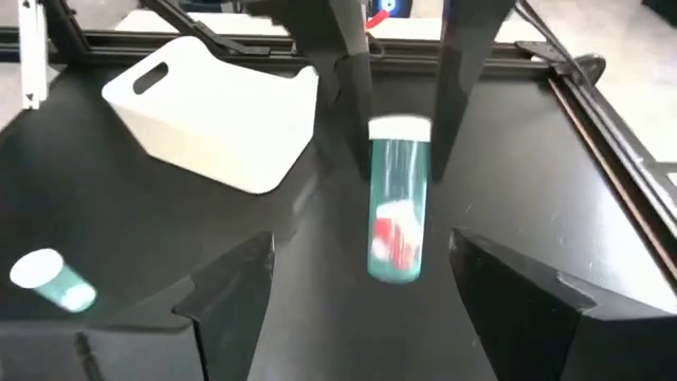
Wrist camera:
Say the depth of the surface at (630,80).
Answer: 2219 millimetres
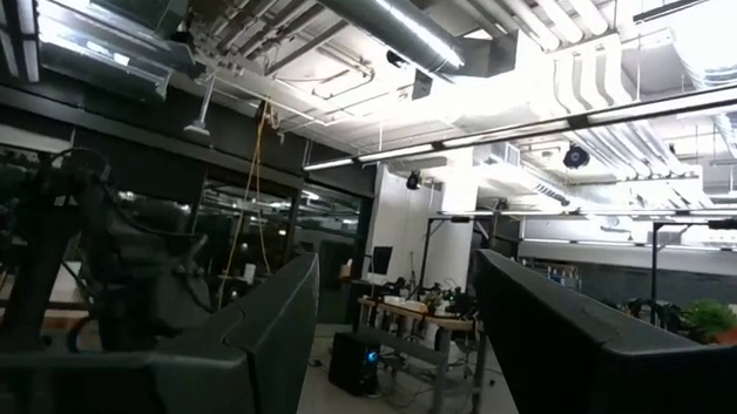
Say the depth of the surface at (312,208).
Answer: 4632 millimetres
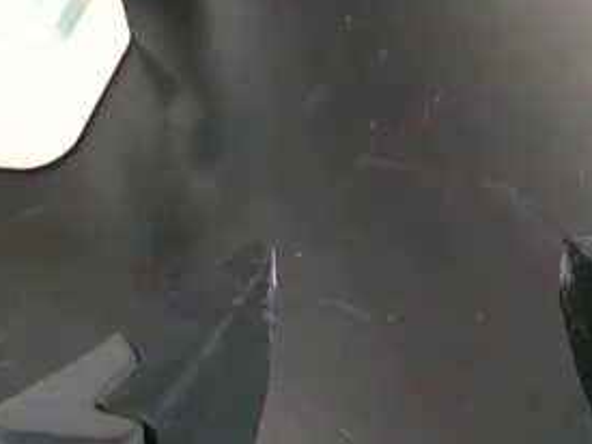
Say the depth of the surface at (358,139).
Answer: 382 millimetres
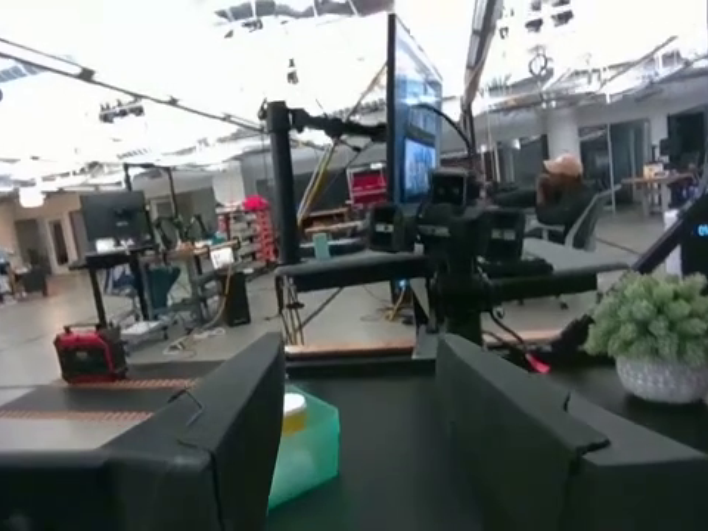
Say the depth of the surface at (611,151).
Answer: 4102 millimetres
